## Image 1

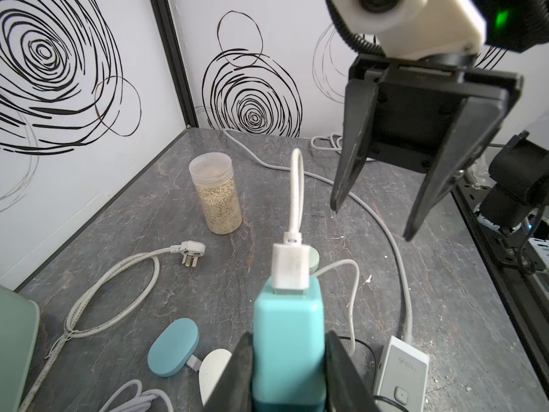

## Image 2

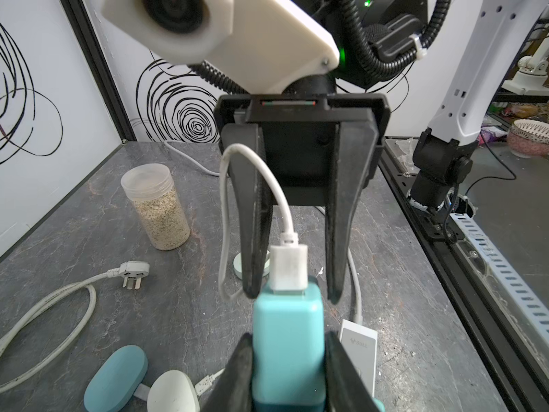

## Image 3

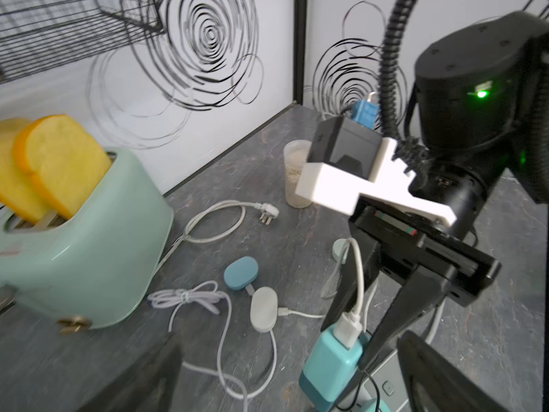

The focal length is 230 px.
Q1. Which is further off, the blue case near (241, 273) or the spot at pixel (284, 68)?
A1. spot at pixel (284, 68)

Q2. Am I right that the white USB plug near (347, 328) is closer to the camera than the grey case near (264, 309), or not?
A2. yes

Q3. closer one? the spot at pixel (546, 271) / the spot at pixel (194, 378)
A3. spot at pixel (194, 378)

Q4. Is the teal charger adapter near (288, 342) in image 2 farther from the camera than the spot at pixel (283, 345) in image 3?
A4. no

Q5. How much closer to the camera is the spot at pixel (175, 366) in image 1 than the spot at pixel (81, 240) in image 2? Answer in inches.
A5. 6.5

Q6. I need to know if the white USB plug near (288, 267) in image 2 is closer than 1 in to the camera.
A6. no

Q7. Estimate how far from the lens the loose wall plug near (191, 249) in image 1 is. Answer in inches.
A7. 14.6

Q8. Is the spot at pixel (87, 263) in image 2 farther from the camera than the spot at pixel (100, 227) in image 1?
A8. no

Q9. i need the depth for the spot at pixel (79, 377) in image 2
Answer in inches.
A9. 10.9

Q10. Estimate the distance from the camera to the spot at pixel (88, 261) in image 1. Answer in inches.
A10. 15.7

